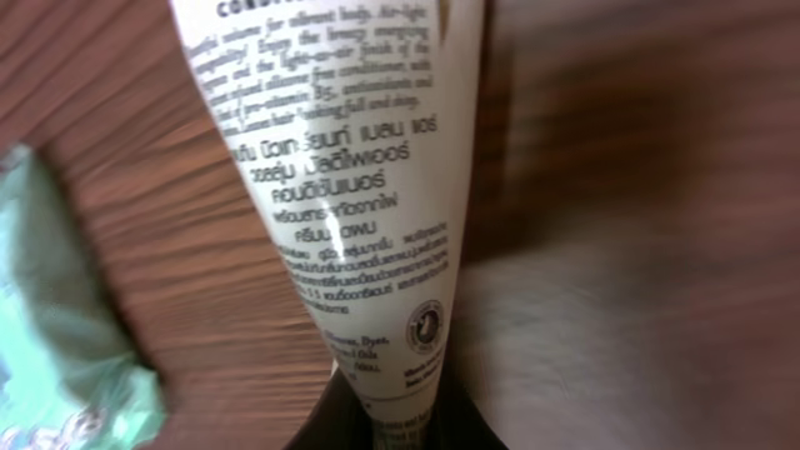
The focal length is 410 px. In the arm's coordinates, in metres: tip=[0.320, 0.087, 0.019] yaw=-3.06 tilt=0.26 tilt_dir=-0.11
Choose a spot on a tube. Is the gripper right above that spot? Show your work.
Tube: at (338, 79)
Going straight down, the gripper lands at: (421, 304)
Gap right in the picture ~ -0.002 m
Gap up in the picture ~ 0.065 m
Picture right, in the arm's axes = (cos(yaw), sin(yaw)) = (cos(-3.06), sin(-3.06)) = (-0.997, -0.082)
Picture up, in the arm's axes = (-sin(yaw), cos(yaw)) = (0.082, -0.997)
Move = gap right * picture right + gap up * picture up = -0.002 * (-0.997, -0.082) + 0.065 * (0.082, -0.997) = (0.007, -0.065) m
Goal = tip + move = (0.320, 0.087) + (0.007, -0.065) = (0.327, 0.022) m
Length of the move = sqrt(0.007**2 + (-0.065)**2) = 0.065 m
Lined up (within 0.02 m)? 0.065 >= 0.02, so no
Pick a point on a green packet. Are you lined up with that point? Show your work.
Green packet: at (79, 391)
Going straight down, the gripper lands at: (421, 304)
Gap right in the picture ~ -0.120 m
Gap up in the picture ~ -0.043 m
Picture right, in the arm's axes = (cos(yaw), sin(yaw)) = (cos(-3.06), sin(-3.06)) = (-0.997, -0.082)
Picture up, in the arm's axes = (-sin(yaw), cos(yaw)) = (0.082, -0.997)
Move = gap right * picture right + gap up * picture up = -0.120 * (-0.997, -0.082) + (-0.043) * (0.082, -0.997) = (0.116, 0.053) m
Goal = tip + move = (0.320, 0.087) + (0.116, 0.053) = (0.436, 0.140) m
Length of the move = sqrt(0.116**2 + 0.053**2) = 0.128 m
Lined up (within 0.02 m)? 0.128 >= 0.02, so no
